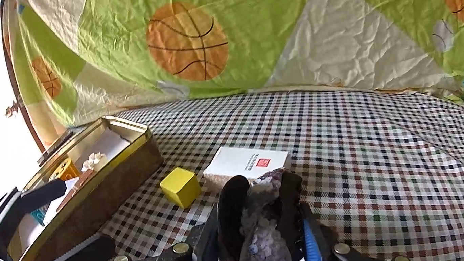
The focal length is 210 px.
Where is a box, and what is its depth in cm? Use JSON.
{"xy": [247, 162], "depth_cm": 19.6}
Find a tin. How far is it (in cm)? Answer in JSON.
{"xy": [122, 172], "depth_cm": 20.1}
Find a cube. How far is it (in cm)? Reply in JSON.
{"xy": [180, 186], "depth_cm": 18.4}
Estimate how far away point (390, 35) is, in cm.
26.0
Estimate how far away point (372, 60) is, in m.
0.296
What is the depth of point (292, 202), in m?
0.107
